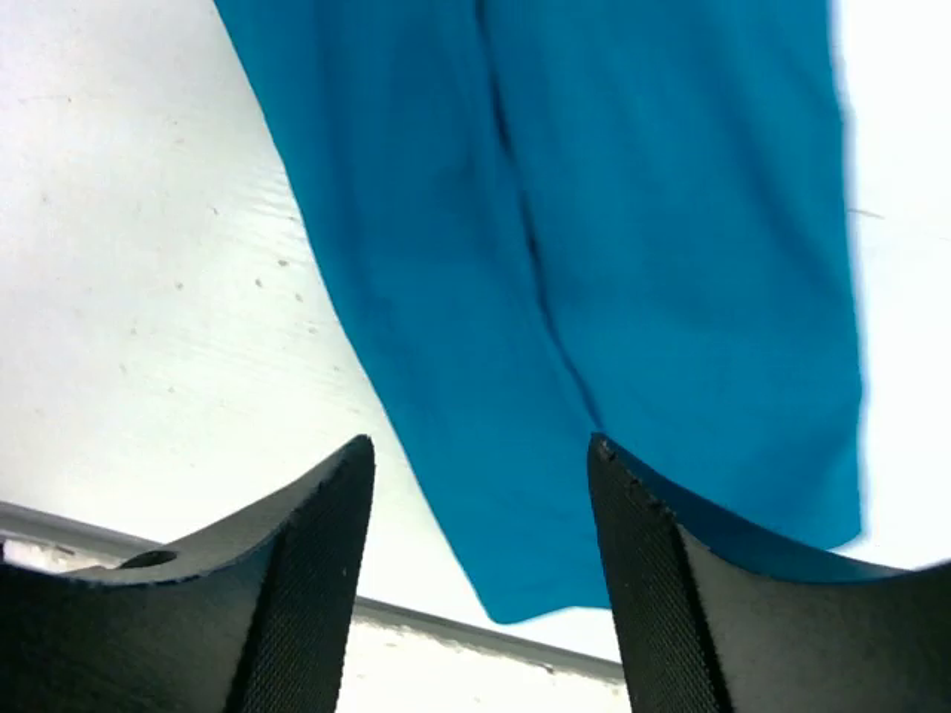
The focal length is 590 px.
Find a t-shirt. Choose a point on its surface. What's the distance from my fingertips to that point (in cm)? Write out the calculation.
Where the fingertips would meet: at (481, 436), depth: about 14.9 cm
T-shirt: at (654, 269), depth: about 22.0 cm
Ahead = object depth - fingertip depth = 22.0 - 14.9 = 7.1 cm
Right of the fingertips: about 6.4 cm
Down from the fingertips: about -5.4 cm
Total distance = sqrt(ahead^2 + right^2 + down^2) = sqrt(7.1^2 + 6.4^2 + (-5.4)^2) = 11.0 cm
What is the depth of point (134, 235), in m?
0.235
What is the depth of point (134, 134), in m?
0.216
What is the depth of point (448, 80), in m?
0.193
